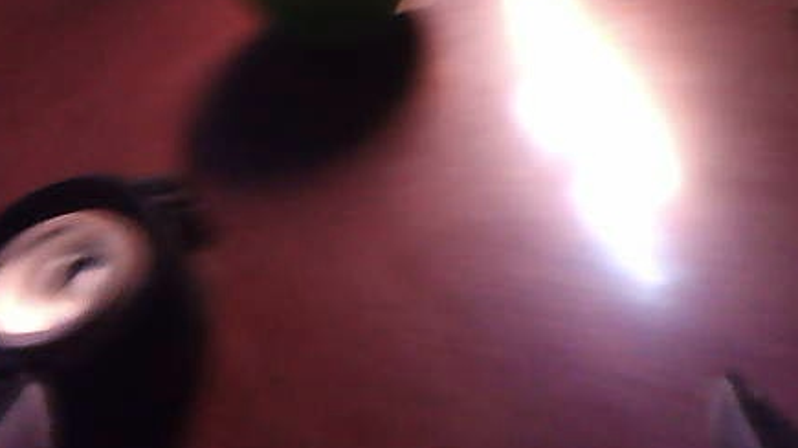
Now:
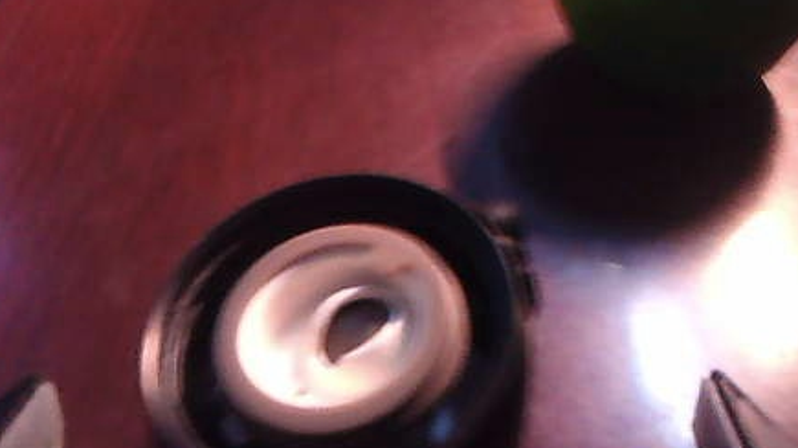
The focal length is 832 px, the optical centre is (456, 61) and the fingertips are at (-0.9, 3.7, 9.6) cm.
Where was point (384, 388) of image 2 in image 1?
[85, 308]
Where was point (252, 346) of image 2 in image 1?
[1, 308]
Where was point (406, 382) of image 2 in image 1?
[97, 302]
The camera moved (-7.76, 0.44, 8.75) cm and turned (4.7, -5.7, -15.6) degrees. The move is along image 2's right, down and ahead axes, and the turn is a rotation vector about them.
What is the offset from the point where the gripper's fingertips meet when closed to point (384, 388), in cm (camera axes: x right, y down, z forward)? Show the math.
In image 1: (85, 308)
Lens distortion: small
With the camera's turn undone = (85, 308) rotated by (-4.7, 5.7, 15.6) degrees = (113, 274)
Parallax in x = 113 - 384 = -271 px
Pixels from centre = 113 - 456 = -343 px
Depth = (focal length * move right - pixels from centre * move ahead) / parallax = (832 * (-7.76) - (-343) * 8.75) / (-271) = (-6456.32 - (-3001.25)) / (-271) = -3455.07 / (-271) = 12.7 cm
Right of the camera = (x - centre x) * depth / focal length = (384 - 456) * 12.7 / 832 = -1.1 cm
Down from the camera = (y - centre y) * depth / focal length = (388 - 61) * 12.7 / 832 = 5.0 cm
From the fingertips = (right, down, depth) - fingertips = (-1.1, 5.0, 12.7) - (-0.9, 3.7, 9.6) = (-0.2, 1.3, 3.1) cm
Between the fingers? no
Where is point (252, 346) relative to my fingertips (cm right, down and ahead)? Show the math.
In image 1: (1, 308)
Lens distortion: small
With the camera's turn undone = (1, 308) rotated by (-4.7, 5.7, 15.6) degrees = (38, 250)
Parallax in x = 38 - 252 = -214 px
Pixels from centre = 38 - 456 = -418 px
Depth = (focal length * move right - pixels from centre * move ahead) / parallax = (832 * (-7.76) - (-418) * 8.75) / (-214) = (-6456.32 - (-3657.5)) / (-214) = -2798.82 / (-214) = 13.1 cm
Right of the camera = (x - centre x) * depth / focal length = (252 - 456) * 13.1 / 832 = -3.2 cm
Down from the camera = (y - centre y) * depth / focal length = (346 - 61) * 13.1 / 832 = 4.5 cm
From the fingertips = (right, down, depth) - fingertips = (-3.2, 4.5, 13.1) - (-0.9, 3.7, 9.6) = (-2.3, 0.8, 3.5) cm
Between the fingers? no
